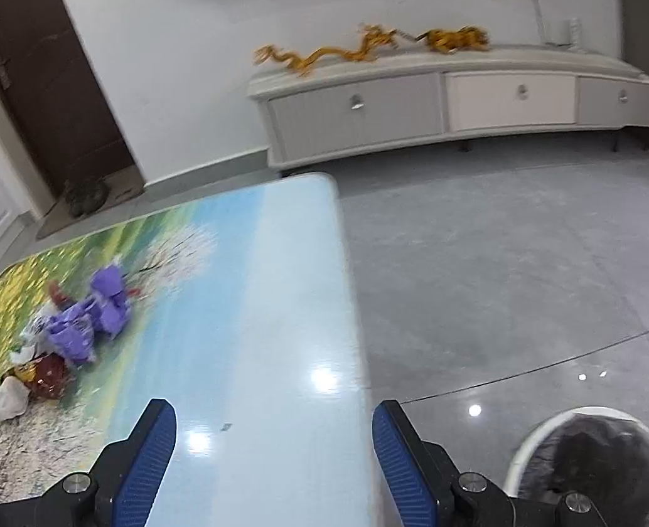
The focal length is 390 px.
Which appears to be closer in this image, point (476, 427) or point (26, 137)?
point (476, 427)

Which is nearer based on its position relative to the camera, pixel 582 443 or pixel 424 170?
pixel 582 443

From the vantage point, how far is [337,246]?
35.7 cm

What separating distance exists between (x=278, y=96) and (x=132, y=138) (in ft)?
2.414

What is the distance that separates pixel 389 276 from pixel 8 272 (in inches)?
33.54

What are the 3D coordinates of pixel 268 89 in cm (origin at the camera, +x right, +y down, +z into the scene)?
(-16.1, -56.1, 114.1)

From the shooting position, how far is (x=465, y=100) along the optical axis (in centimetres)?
120.8

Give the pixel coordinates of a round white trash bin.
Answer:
[594,492]

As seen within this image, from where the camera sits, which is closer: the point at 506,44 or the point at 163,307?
the point at 163,307

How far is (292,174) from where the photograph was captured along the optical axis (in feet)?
4.469

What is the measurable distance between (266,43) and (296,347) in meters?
1.353

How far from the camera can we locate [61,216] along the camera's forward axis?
1839mm

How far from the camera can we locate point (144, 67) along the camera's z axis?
4.139 feet

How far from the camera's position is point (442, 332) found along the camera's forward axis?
0.820m

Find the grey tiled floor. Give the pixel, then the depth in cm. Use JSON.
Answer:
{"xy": [531, 261], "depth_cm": 93.7}

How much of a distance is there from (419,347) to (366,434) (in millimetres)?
618

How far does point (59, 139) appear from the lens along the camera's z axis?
1.911m

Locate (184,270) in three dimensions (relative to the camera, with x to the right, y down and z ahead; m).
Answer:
(-0.142, 0.005, 0.376)

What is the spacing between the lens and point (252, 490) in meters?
0.197
